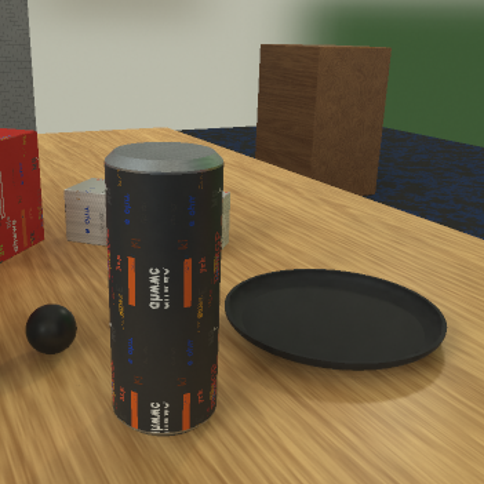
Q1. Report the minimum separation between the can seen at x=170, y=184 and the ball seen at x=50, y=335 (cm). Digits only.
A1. 5.0

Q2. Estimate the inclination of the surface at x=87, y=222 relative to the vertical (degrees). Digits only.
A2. 0

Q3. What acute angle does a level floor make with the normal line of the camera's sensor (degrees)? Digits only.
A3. 19

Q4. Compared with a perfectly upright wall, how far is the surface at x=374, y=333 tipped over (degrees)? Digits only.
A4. 90

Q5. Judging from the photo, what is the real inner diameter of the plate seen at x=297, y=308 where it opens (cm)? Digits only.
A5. 13.8

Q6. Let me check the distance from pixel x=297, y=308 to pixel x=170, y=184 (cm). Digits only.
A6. 20.6

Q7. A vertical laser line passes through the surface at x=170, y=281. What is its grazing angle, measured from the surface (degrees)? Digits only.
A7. 0

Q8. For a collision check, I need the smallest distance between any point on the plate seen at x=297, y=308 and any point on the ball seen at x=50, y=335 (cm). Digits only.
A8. 9.4

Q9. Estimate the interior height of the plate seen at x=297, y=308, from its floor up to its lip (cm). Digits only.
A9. 1.0

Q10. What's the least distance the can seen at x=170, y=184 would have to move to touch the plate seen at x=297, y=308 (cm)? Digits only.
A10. 4.6

